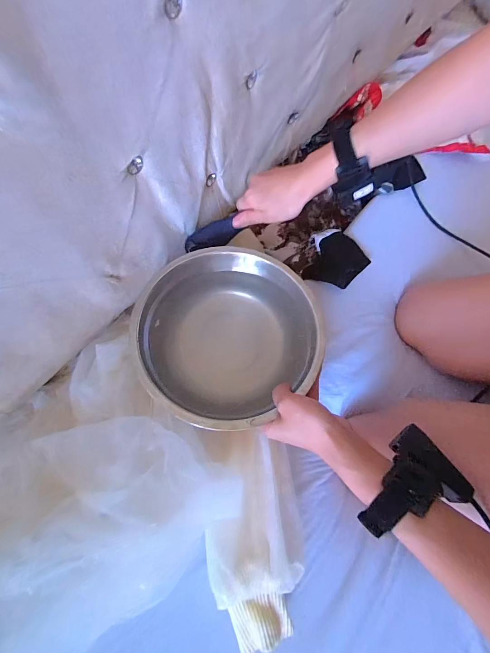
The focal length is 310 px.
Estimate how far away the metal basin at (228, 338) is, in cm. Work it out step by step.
Edge pixels: (132, 335), (324, 335)
Real span: about 24.2 cm
Span in pixels = 324 - 132 = 192 px
Distance = focal length * real span / span in pixels = 310 * 24.2 / 192 = 39.1 cm
